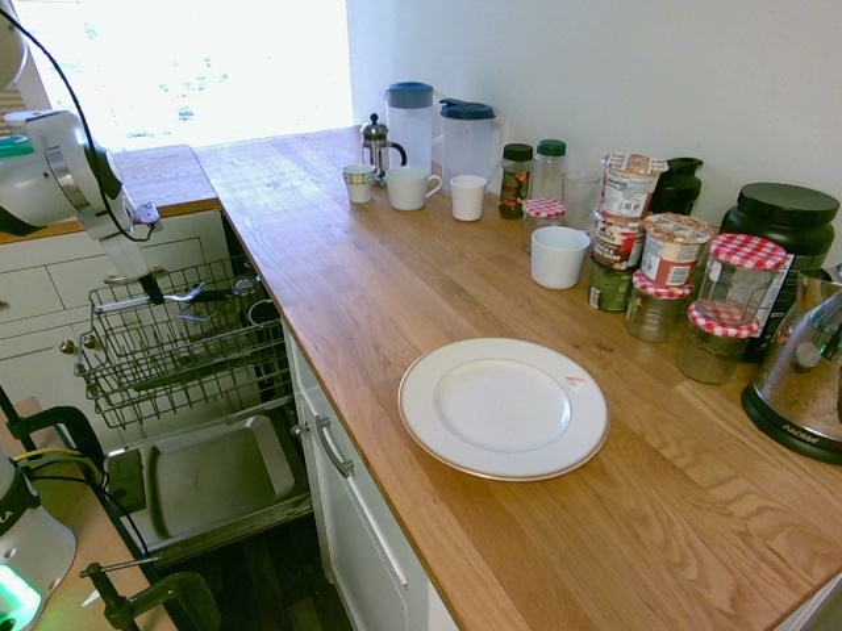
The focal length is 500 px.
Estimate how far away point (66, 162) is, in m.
0.696
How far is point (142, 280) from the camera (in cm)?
92.3
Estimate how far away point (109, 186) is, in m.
0.732
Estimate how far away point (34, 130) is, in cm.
73.1
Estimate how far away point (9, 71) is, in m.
0.547
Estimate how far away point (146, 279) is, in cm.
92.5
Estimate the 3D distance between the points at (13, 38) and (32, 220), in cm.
25.8
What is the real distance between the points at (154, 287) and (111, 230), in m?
0.169
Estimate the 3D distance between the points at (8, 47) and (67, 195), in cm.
21.6
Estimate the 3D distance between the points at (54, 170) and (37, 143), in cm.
9.9
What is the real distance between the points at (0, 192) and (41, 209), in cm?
4.7
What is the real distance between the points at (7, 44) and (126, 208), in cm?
32.8
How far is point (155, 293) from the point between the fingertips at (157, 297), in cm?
1.9
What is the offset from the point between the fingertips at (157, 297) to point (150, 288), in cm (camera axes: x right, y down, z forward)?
0.3, -1.6, -2.9
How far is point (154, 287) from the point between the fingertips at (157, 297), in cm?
3.4
